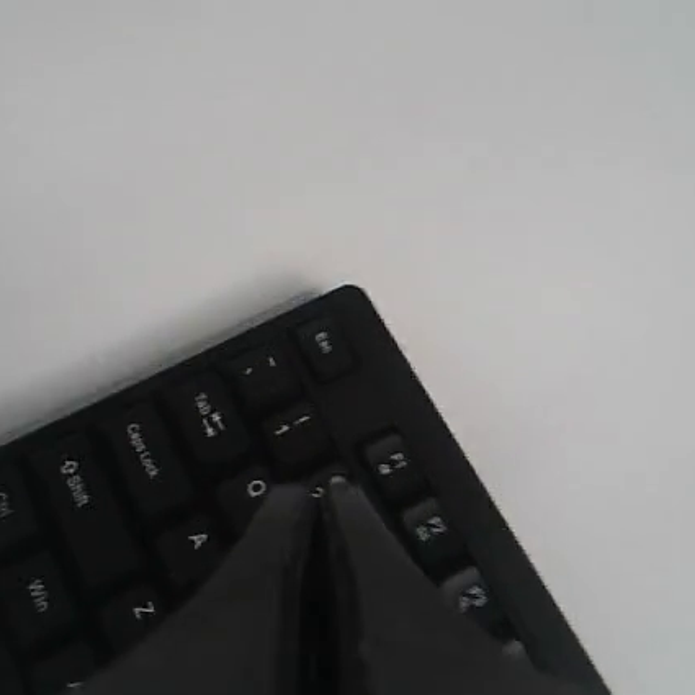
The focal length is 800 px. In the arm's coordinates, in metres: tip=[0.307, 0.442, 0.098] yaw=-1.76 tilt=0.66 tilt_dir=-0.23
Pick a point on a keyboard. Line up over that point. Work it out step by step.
Keyboard: at (56, 547)
Spot straight below the gripper: (287, 598)
Offset right in the picture: about -0.058 m
Offset up in the picture: about 0.011 m
Picture right, in the arm's axes = (cos(yaw), sin(yaw)) = (cos(-1.76), sin(-1.76)) = (-0.188, -0.982)
Picture up, in the arm's axes = (-sin(yaw), cos(yaw)) = (0.982, -0.188)
Move = offset right * picture right + offset up * picture up = -0.058 * (-0.188, -0.982) + 0.011 * (0.982, -0.188) = (0.022, 0.055) m
New position = tip + move = (0.307, 0.442) + (0.022, 0.055) = (0.329, 0.497) m
Distance to move = sqrt(0.022^2 + 0.055^2) = 0.059 m
Lined up to begin with (within 0.02 m)? 0.059 >= 0.02, so no
